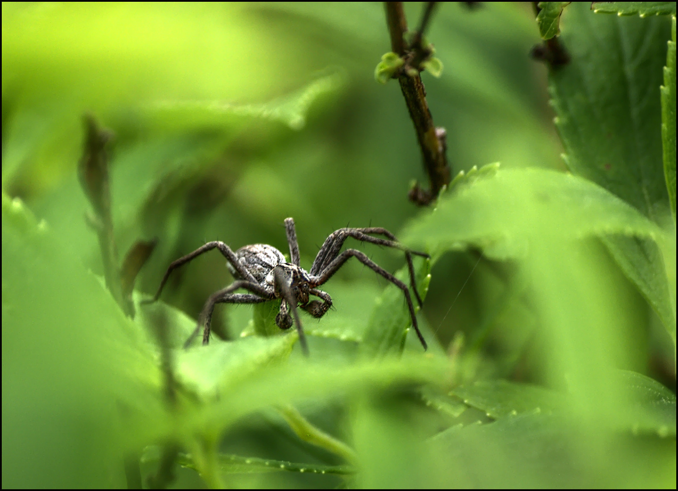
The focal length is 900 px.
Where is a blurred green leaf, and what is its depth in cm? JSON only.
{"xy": [524, 213], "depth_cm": 9.0}
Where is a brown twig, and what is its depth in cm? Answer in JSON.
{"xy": [105, 220], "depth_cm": 13.1}
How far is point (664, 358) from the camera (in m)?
0.169
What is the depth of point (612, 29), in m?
0.147
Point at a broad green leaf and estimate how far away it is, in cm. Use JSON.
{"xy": [296, 382], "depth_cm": 8.7}
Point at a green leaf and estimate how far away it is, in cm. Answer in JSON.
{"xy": [617, 128], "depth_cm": 13.2}
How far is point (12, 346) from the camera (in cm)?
8.8
